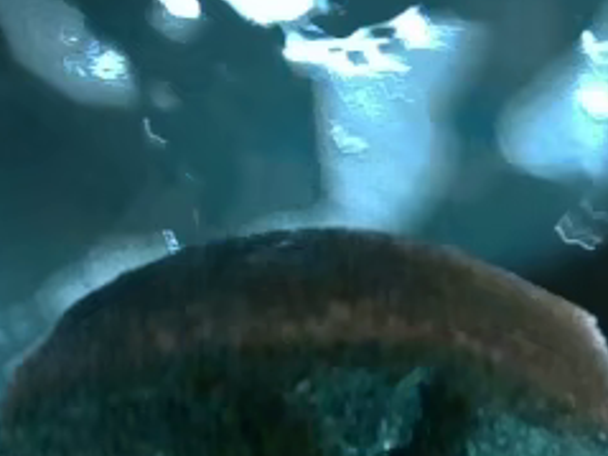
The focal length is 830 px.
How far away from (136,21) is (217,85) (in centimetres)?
1.8

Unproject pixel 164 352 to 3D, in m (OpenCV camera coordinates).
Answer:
(-0.011, 0.010, 0.066)

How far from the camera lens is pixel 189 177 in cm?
15.4

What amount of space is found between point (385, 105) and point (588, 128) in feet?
0.160

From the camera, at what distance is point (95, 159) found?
145 mm

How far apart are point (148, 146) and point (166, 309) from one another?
8.0cm

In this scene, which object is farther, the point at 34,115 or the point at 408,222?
the point at 408,222

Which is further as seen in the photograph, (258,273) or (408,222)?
(408,222)

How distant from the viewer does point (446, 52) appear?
154 mm

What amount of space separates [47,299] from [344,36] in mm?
76

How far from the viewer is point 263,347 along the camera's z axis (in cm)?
6.4

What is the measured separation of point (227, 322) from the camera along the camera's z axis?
6.7cm

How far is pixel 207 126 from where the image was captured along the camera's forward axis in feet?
0.487

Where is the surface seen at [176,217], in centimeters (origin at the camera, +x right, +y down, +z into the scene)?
(-2.4, -0.2, 15.9)

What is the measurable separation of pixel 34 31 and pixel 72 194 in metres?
0.031

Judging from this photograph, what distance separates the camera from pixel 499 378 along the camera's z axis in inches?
2.58

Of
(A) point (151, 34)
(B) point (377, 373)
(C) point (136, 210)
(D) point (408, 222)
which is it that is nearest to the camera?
(B) point (377, 373)

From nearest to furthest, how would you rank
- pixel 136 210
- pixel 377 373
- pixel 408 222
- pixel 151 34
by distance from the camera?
pixel 377 373 → pixel 151 34 → pixel 136 210 → pixel 408 222

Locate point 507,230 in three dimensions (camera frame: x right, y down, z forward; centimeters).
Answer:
(4.7, 0.1, 19.0)

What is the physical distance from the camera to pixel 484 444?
0.213 feet

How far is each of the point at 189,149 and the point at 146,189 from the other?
0.011 m

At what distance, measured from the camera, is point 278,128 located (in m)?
0.153

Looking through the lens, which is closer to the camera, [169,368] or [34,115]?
[169,368]
